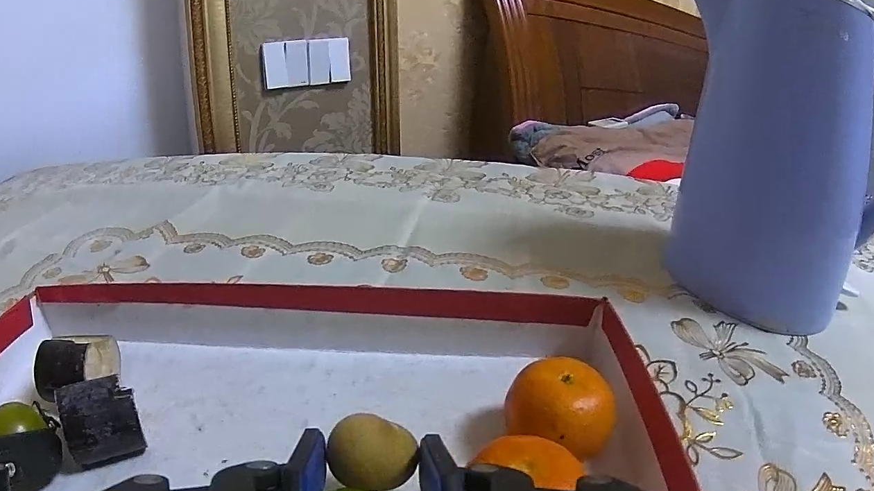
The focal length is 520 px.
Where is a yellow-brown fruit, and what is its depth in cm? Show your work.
Pixel: (372, 451)
Edges: (362, 490), (381, 417)
Size in the image = √((381 − 362)² + (490 − 417)²) = 75 px
True size ≈ 2.1 cm
Distance from the camera = focal length × true size / size in the image = 520 × 2.1 / 75 = 14.6 cm
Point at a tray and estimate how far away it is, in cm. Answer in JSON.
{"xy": [318, 296], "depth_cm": 24.4}
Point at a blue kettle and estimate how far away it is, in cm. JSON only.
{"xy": [790, 157], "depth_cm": 22.4}
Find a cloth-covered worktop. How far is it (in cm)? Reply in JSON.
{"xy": [318, 205], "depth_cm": 44.0}
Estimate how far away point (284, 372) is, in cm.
24.1
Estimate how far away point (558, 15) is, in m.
1.046
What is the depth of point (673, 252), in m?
0.329
